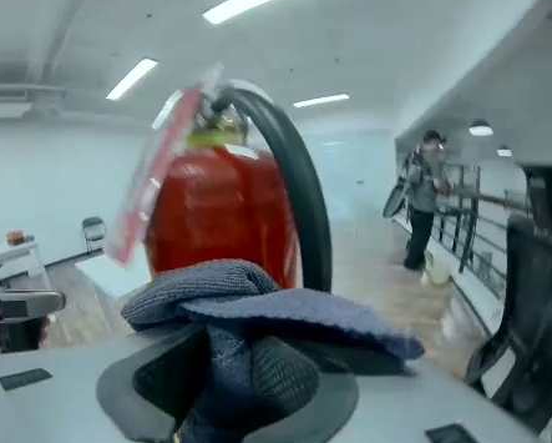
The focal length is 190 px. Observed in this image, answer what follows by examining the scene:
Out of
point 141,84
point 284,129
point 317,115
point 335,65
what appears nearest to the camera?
point 284,129

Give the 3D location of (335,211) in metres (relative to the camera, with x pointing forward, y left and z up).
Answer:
(5.138, -1.611, 0.267)

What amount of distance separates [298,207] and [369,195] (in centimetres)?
535.5

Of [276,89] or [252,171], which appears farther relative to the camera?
[276,89]

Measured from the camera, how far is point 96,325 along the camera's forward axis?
42.92 inches

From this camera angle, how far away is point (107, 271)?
0.655 metres

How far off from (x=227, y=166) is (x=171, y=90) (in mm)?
5299

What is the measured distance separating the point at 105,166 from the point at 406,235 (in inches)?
252.65

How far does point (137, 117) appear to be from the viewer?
314.3 centimetres

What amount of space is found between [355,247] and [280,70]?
13.646 feet

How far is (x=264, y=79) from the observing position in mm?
4136

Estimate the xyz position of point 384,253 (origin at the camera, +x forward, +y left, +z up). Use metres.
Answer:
(2.804, -1.671, -0.478)

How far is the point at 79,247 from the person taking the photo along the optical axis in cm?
241.7

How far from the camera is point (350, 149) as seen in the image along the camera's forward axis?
4.809 meters

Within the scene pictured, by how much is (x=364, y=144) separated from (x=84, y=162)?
6476 millimetres

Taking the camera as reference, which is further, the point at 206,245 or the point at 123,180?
the point at 123,180

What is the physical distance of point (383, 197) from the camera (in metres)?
4.733

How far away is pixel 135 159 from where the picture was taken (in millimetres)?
3531

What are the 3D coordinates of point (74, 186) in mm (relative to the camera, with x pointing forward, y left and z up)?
(2297, 3783, 723)

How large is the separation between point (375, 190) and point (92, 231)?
21.748 ft

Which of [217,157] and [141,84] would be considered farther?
[141,84]

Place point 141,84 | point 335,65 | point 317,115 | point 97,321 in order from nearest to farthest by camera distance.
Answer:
1. point 97,321
2. point 141,84
3. point 335,65
4. point 317,115

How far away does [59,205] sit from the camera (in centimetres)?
203.9
